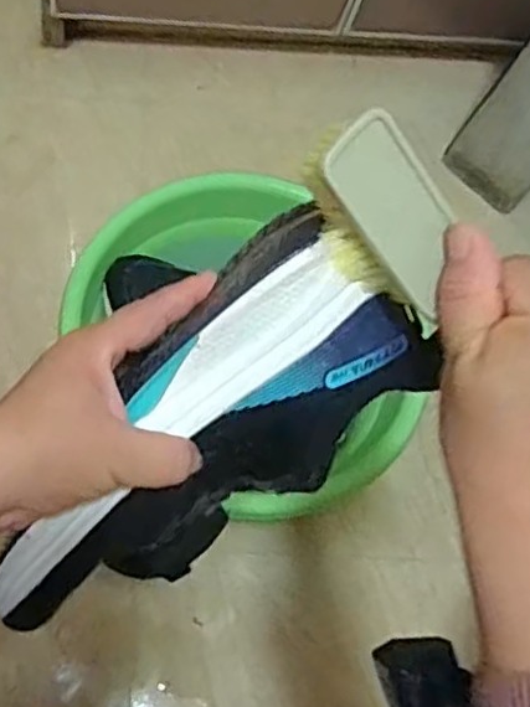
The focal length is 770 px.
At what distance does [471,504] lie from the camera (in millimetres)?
334

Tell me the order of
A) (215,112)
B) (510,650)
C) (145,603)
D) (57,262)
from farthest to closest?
(215,112) → (57,262) → (145,603) → (510,650)

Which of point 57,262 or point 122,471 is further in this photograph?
point 57,262

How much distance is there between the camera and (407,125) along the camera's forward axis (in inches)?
41.64

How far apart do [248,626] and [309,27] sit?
73.4 cm

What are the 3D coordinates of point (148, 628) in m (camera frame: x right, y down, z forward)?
(-0.121, 0.278, 0.782)

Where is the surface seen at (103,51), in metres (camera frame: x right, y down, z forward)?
(-0.223, -0.415, 1.027)

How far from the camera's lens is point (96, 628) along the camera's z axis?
2.539 feet

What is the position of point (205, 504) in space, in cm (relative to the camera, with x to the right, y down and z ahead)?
(-3.3, 7.9, 40.9)

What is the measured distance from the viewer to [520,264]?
34.8 cm

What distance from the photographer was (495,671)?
12.84 inches

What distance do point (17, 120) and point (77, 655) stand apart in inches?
26.60

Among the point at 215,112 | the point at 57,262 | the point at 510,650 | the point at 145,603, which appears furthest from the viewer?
the point at 215,112

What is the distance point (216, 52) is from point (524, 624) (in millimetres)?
913

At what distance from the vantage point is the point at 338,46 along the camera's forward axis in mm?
1050

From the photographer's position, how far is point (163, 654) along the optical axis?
0.776m

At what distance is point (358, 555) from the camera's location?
0.835 meters

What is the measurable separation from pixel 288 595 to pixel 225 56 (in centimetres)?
69.9

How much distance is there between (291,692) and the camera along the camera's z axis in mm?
776

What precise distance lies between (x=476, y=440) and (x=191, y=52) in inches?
33.84

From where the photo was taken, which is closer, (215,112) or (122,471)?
(122,471)

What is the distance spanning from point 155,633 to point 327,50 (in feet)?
2.523

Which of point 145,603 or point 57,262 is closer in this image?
point 145,603
